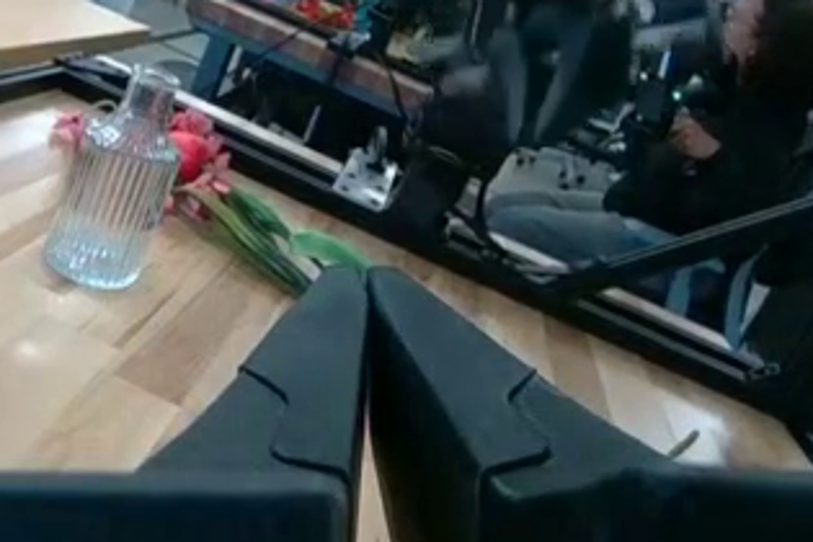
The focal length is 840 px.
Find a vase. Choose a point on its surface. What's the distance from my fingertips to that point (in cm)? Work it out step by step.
Where the fingertips would meet: at (372, 310), depth ~ 11.0 cm
Vase: at (125, 166), depth ~ 48.0 cm
Ahead = object depth - fingertip depth = 48.0 - 11.0 = 37.0 cm
Right of the fingertips ~ -10.7 cm
Down from the fingertips ~ -1.8 cm
Distance = sqrt(ahead**2 + right**2 + down**2) = sqrt(37.0**2 + (-10.7)**2 + (-1.8)**2) = 38.6 cm
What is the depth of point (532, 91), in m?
0.528
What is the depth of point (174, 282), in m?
0.524
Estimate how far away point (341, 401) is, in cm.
7.0
